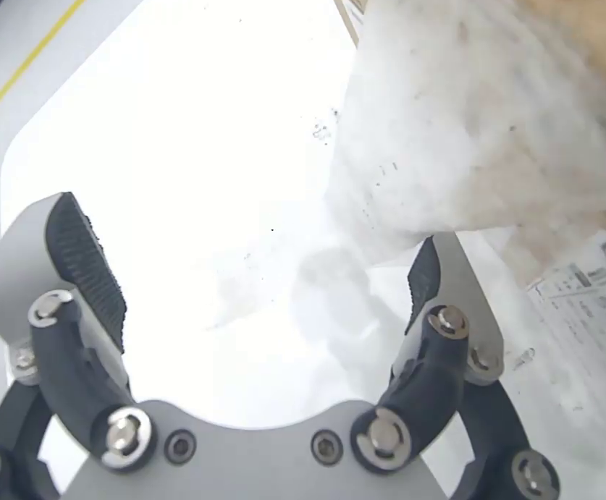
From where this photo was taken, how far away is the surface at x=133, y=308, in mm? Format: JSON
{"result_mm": 275}
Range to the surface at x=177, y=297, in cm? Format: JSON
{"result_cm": 25.9}
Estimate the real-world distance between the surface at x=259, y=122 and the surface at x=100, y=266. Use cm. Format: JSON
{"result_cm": 18.4}
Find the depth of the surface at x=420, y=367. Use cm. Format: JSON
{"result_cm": 8.0}
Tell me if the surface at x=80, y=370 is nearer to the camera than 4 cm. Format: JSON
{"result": false}
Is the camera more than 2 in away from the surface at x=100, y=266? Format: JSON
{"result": true}
